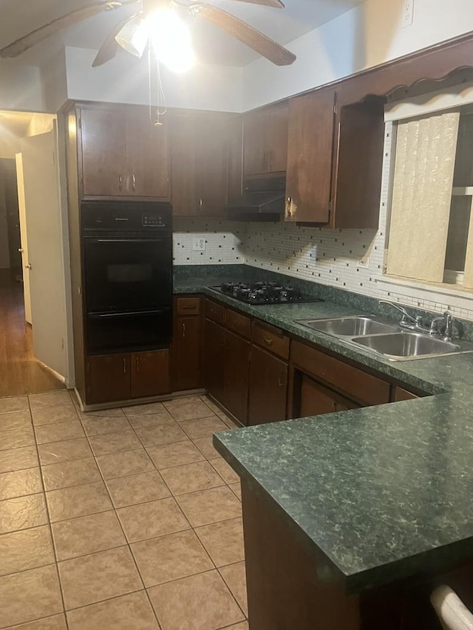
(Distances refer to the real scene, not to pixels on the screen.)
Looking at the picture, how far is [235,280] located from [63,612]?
2956 millimetres

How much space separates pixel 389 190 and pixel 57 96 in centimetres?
243

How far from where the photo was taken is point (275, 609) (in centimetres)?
137

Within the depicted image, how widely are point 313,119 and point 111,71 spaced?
146 centimetres

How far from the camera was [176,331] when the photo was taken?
4027 millimetres

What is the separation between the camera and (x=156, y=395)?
4.08 m

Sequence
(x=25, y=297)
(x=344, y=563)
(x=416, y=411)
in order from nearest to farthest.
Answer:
(x=344, y=563) → (x=416, y=411) → (x=25, y=297)

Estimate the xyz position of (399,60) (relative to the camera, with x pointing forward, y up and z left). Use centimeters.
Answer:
(237, 117, -75)

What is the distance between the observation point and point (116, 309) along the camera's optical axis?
377 centimetres

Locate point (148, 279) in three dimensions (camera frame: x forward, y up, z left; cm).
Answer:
(382, 26, 65)

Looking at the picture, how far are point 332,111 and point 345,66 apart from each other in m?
0.23

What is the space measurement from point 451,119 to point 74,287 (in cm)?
292

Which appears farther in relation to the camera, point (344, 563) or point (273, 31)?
point (273, 31)

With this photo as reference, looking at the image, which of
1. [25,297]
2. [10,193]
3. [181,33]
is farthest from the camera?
[10,193]

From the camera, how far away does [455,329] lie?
248 centimetres

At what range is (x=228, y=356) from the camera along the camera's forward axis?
3706 millimetres

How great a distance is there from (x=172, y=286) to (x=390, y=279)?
172 centimetres

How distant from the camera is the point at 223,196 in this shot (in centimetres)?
413

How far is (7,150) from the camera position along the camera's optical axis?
799 cm

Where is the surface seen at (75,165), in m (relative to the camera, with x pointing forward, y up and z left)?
(3.59, 1.04, 1.12)

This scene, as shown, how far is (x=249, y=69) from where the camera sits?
12.3 ft

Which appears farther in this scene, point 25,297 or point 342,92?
point 25,297

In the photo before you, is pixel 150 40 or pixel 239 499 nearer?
pixel 150 40
